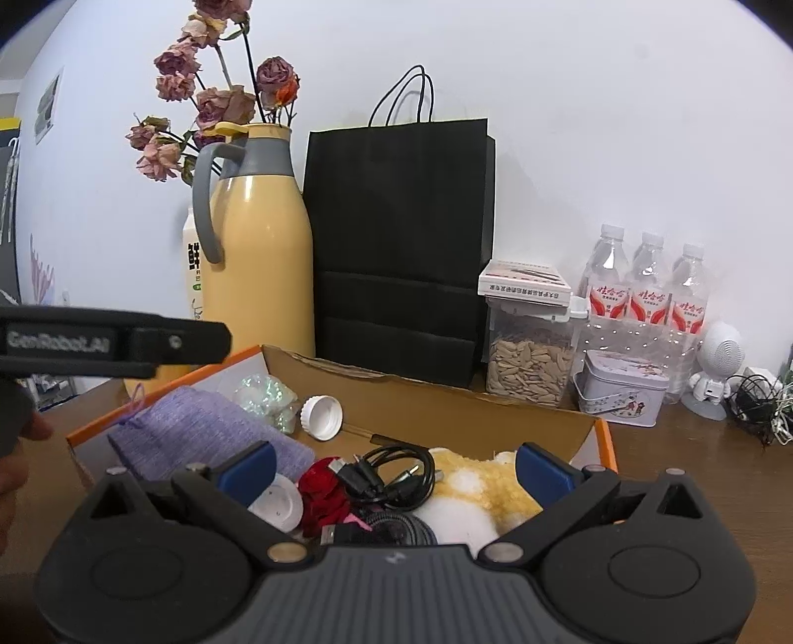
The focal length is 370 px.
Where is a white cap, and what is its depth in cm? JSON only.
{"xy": [322, 410], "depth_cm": 33.4}
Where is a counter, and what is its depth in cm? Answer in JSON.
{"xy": [694, 446], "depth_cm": 32.0}
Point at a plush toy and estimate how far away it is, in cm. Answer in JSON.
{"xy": [476, 496], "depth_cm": 19.6}
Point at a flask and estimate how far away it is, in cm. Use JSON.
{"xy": [258, 258], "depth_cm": 35.3}
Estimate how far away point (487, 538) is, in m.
0.165
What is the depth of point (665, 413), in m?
0.394
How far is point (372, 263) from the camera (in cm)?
45.9
